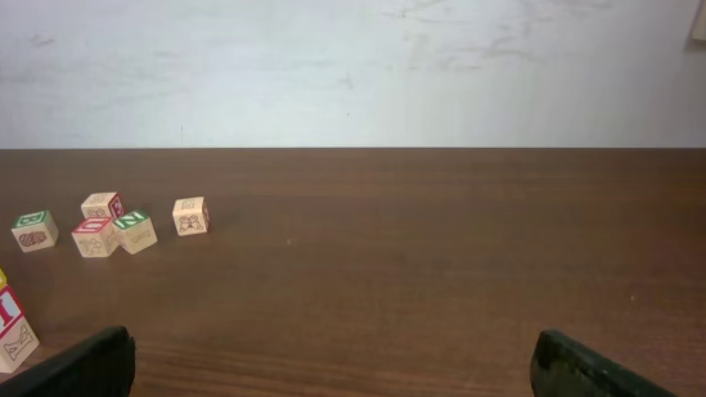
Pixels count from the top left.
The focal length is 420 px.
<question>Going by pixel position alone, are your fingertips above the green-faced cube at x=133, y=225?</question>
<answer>No.</answer>
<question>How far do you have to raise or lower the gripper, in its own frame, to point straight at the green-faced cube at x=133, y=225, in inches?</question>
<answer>You'd move 5.1 inches down.</answer>
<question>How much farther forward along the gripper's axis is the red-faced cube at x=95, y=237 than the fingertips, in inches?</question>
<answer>11.2 inches or so.</answer>
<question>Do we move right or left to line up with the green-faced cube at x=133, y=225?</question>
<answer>Hmm, left.</answer>
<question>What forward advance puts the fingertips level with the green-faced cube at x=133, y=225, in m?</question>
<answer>Roughly 0.295 metres.</answer>
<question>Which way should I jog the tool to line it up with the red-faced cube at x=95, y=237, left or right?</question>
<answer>The answer is left.</answer>
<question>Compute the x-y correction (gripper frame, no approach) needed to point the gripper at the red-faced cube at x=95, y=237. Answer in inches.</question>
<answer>You'd move 9.2 inches left and 5.3 inches down.</answer>
